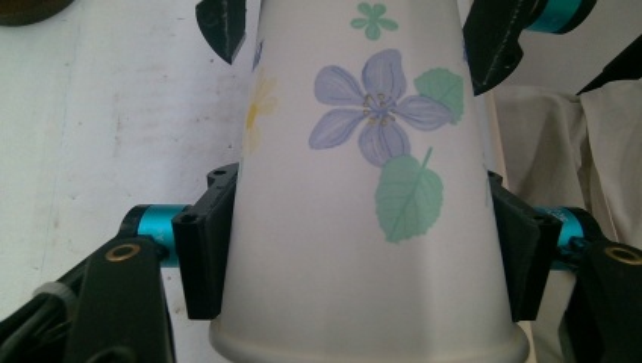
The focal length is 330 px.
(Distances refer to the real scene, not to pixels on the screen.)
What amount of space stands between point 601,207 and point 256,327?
40.3 cm

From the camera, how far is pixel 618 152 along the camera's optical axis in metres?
0.358

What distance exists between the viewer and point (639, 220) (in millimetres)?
325

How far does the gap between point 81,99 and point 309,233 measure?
0.826 feet

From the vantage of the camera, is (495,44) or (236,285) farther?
(495,44)

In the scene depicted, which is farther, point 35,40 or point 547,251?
point 35,40

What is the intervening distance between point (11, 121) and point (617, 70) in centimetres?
68.0

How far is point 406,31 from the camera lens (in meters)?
0.069

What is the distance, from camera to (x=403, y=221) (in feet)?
0.197

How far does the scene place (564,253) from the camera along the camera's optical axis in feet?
0.228

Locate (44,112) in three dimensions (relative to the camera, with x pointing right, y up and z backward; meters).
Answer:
(-0.196, 0.049, -0.231)

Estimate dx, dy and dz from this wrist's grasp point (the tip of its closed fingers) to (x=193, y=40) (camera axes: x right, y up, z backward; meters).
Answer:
(-0.106, 0.114, -0.132)

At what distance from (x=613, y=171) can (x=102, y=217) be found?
47.9 cm

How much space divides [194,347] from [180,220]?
16.4 centimetres

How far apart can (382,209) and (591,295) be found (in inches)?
1.56

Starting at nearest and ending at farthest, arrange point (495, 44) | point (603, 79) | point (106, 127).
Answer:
point (495, 44), point (106, 127), point (603, 79)

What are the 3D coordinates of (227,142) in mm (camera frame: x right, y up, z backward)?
(-65, 27, -227)

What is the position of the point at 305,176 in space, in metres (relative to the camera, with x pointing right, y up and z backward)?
(-0.003, 0.001, -0.063)

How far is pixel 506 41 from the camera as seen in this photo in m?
0.100

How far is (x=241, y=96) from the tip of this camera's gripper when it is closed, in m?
0.155

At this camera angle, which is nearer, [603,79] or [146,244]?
[146,244]

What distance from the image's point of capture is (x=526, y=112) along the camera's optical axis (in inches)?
15.10

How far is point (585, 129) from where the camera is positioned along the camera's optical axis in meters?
0.371

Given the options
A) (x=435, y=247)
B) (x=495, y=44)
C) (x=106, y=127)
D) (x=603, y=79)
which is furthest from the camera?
(x=603, y=79)

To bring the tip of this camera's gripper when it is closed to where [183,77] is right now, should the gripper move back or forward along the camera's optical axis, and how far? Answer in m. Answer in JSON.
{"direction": "forward", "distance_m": 0.125}

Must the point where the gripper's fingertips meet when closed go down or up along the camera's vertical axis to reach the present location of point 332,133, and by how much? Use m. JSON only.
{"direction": "up", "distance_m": 0.017}

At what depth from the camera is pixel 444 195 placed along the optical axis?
0.208ft
